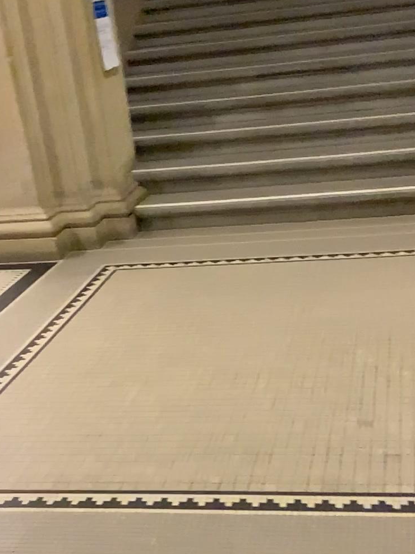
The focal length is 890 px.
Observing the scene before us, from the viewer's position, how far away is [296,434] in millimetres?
2884

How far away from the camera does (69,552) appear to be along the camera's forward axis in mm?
2399

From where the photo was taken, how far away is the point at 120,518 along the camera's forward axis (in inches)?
99.3

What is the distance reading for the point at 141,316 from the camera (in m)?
4.13

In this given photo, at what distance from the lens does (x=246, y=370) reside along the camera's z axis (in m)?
3.41

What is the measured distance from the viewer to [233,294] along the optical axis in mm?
4283

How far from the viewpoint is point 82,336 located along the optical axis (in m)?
3.96

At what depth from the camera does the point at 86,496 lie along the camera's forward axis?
2.65 m
